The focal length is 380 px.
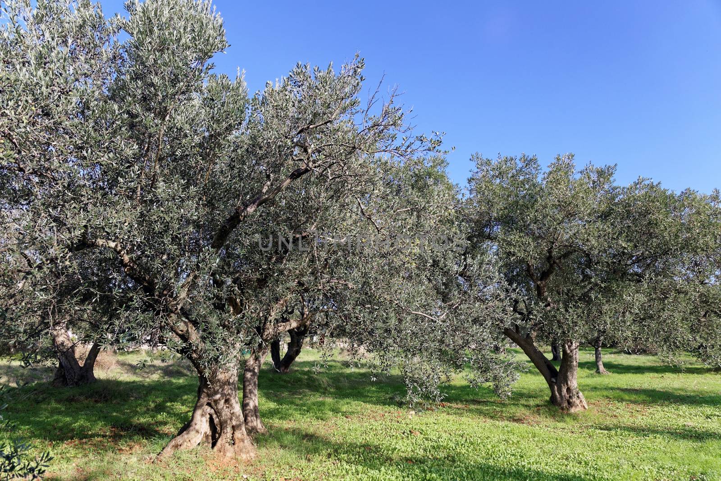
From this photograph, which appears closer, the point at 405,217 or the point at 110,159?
the point at 110,159

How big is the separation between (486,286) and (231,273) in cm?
994

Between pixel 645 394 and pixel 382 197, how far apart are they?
2557 cm

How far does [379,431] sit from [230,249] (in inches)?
385

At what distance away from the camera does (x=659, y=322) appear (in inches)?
684

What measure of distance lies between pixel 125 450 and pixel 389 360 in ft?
28.6

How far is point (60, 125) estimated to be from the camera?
740 centimetres

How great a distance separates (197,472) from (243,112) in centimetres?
957

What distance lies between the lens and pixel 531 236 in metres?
17.8

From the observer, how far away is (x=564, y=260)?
19578mm

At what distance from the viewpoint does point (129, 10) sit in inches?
357

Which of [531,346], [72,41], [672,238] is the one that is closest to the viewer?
[72,41]

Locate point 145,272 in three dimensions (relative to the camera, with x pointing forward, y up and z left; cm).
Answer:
(892, -74, 505)

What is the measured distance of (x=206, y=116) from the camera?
919 centimetres

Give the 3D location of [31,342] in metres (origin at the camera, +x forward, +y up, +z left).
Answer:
(8.57, -2.31, 7.43)

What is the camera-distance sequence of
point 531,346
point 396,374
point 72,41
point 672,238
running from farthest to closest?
point 396,374, point 531,346, point 672,238, point 72,41

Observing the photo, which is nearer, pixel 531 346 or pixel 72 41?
pixel 72 41

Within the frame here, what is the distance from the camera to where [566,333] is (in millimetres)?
17484

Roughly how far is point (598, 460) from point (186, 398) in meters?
18.6

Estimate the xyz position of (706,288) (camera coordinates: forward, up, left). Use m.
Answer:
(17.78, -2.26, -16.20)

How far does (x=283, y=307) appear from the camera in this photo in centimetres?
1158

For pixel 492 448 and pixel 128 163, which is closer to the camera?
pixel 128 163

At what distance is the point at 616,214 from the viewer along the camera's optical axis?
1822 cm
